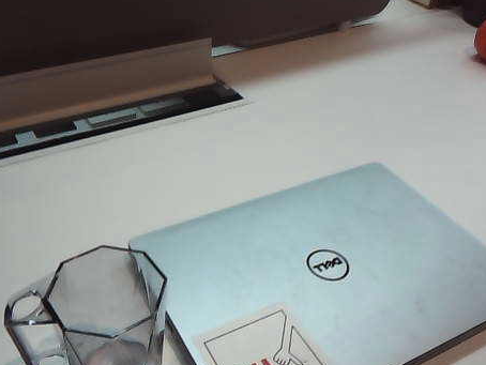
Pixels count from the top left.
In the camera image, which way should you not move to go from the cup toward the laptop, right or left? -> Left.
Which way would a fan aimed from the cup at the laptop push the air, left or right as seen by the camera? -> Right.
